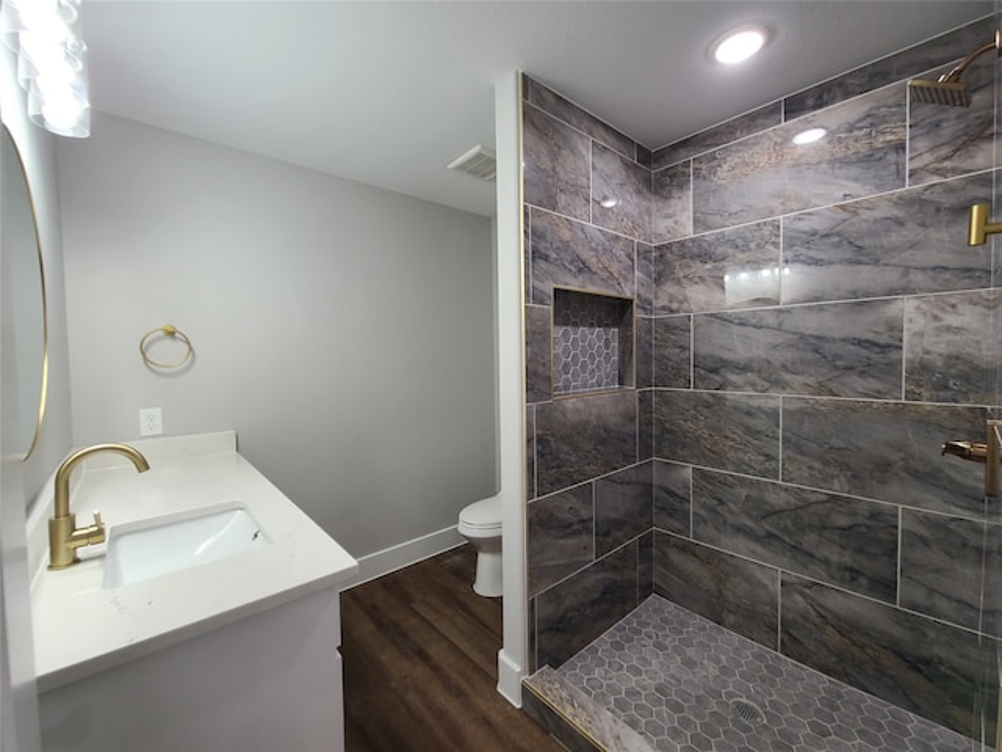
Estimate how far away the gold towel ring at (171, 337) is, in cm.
177.3
